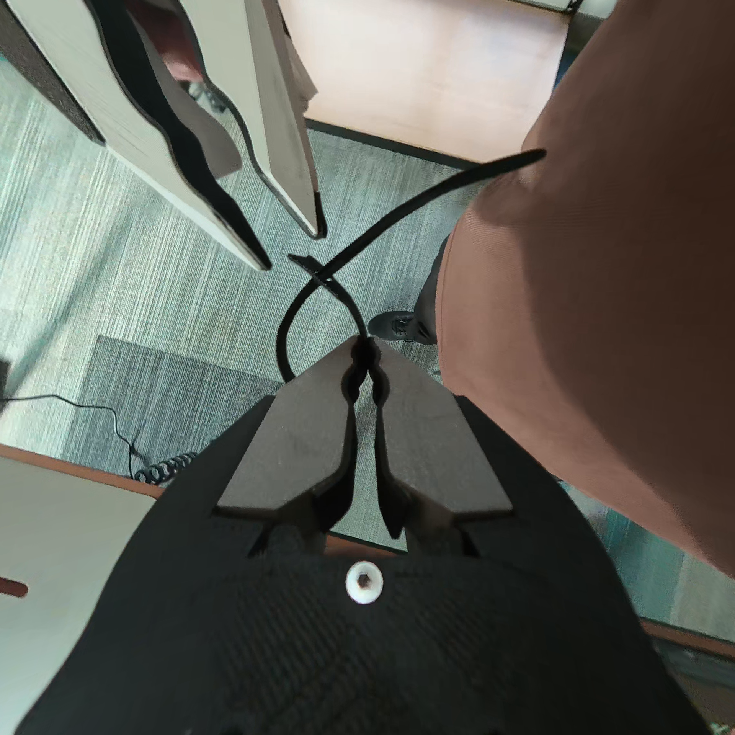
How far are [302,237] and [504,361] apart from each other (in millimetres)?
1108

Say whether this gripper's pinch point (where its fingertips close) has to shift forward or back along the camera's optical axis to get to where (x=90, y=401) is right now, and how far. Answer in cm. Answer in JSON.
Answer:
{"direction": "forward", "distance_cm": 98.5}

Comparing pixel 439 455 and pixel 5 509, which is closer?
pixel 439 455

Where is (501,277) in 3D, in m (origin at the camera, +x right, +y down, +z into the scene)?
(0.092, -0.061, 0.211)

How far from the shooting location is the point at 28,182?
3.823 feet

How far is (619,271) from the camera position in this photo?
134mm

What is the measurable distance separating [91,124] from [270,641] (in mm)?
158

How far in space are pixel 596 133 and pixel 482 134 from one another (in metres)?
1.219

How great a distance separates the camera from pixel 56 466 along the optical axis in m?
0.441

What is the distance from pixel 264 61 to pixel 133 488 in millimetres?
530

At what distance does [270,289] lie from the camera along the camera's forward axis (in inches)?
45.37

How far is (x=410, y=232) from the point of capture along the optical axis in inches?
45.72

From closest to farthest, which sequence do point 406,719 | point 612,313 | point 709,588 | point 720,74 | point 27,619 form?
point 406,719 → point 720,74 → point 612,313 → point 27,619 → point 709,588

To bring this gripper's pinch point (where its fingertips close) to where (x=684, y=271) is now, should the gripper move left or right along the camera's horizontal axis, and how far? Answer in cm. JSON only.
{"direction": "right", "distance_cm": 11.6}

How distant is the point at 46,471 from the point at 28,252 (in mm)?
1237

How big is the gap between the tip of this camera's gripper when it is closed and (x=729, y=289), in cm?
13.0

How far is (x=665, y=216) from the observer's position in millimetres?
116

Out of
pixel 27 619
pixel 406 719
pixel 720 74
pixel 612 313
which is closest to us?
pixel 406 719

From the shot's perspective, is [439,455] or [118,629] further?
[439,455]

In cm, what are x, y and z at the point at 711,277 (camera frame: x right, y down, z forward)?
(11.8, -3.1, 10.6)

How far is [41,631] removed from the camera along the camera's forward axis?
1.389 ft

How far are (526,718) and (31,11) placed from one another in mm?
199

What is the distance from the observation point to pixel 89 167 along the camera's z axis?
3.832ft

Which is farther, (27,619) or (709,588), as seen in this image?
(709,588)

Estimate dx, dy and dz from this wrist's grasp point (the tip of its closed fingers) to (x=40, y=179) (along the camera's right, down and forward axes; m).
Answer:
(-1.238, -0.695, 1.013)

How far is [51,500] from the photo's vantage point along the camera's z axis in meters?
0.431

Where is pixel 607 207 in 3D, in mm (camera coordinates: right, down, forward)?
(105, -70, 135)
